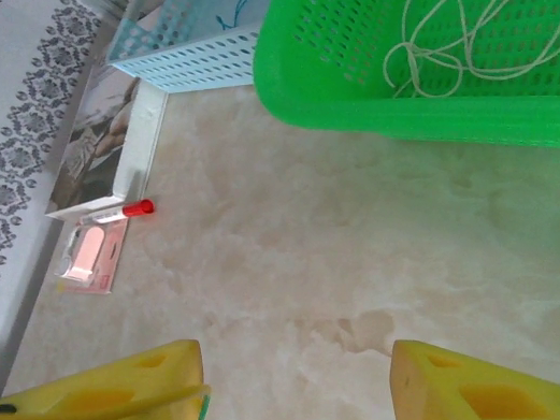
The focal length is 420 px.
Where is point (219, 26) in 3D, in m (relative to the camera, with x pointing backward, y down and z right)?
(-0.507, -0.222, -0.072)

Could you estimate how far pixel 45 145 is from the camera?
0.666 metres

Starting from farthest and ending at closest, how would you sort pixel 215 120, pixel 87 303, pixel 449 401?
pixel 87 303 → pixel 215 120 → pixel 449 401

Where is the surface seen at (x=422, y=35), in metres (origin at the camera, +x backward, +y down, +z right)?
(-0.296, -0.125, 0.103)

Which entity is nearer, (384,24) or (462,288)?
(462,288)

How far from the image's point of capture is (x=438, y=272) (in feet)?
0.802

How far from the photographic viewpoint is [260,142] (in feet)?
1.280

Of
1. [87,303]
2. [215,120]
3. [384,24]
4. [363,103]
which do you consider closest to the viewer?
[363,103]

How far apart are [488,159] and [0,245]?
2.146 feet

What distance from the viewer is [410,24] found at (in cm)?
30.6

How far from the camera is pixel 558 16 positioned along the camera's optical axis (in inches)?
9.46

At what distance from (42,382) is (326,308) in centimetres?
40.3

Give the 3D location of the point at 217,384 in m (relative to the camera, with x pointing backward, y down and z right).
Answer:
(-0.327, 0.133, -0.048)

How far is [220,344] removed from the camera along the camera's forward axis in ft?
1.112

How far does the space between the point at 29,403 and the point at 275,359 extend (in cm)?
24.8

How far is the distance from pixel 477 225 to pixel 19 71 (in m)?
0.680

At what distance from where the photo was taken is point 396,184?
282 mm

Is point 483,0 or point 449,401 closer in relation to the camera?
point 449,401

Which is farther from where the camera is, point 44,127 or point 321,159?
point 44,127

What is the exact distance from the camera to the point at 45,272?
665mm

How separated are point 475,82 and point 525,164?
0.210ft

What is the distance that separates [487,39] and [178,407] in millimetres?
282

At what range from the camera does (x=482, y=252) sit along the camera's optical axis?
9.12 inches
